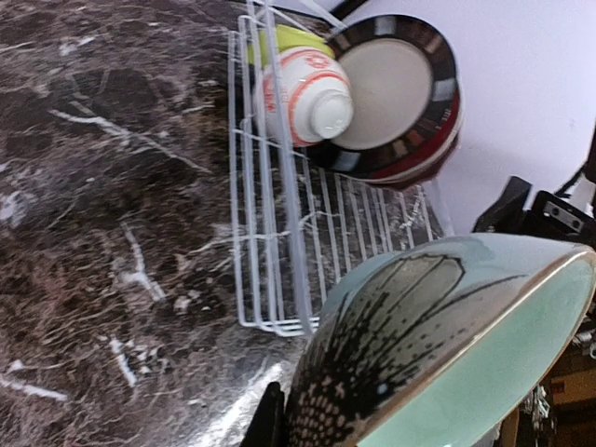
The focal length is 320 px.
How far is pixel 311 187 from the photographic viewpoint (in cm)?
41.1

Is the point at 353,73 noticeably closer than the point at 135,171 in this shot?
No

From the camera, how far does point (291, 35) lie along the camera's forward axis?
0.300 metres

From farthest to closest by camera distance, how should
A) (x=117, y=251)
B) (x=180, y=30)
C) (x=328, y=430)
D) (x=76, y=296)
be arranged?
1. (x=180, y=30)
2. (x=117, y=251)
3. (x=76, y=296)
4. (x=328, y=430)

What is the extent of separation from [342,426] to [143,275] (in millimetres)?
221

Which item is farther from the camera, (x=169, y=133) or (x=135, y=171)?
(x=169, y=133)

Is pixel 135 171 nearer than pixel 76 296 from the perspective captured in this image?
No

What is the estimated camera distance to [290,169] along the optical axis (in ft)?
0.711

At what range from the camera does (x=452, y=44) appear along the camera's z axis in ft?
1.928

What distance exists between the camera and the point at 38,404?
0.146 metres

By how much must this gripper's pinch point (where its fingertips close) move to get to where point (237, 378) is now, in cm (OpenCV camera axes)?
(-4.9, 8.2, 16.6)

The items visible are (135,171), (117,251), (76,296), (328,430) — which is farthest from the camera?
(135,171)

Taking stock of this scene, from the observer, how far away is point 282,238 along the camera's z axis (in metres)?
0.349

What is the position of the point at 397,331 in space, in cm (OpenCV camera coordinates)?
(2.2, 2.2, 6.2)

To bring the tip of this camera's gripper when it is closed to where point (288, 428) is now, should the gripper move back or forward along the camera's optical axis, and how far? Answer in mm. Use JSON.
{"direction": "back", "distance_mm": 24}

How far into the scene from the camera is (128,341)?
0.683ft

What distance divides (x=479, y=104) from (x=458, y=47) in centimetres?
14.2

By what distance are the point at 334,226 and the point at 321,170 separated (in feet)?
0.268

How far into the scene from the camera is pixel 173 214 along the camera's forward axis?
0.884 ft

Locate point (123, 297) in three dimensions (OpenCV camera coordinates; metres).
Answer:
(-0.127, 0.055, 0.217)

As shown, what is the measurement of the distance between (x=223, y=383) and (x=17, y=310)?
0.177 meters

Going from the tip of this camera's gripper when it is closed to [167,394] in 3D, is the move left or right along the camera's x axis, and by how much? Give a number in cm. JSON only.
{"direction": "left", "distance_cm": 9.9}

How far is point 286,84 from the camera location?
0.900 ft

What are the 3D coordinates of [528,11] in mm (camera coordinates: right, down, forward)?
(517, -463, 448)

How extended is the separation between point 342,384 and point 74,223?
23.1 cm

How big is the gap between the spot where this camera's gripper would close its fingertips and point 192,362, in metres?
0.177

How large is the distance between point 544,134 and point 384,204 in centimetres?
44.1
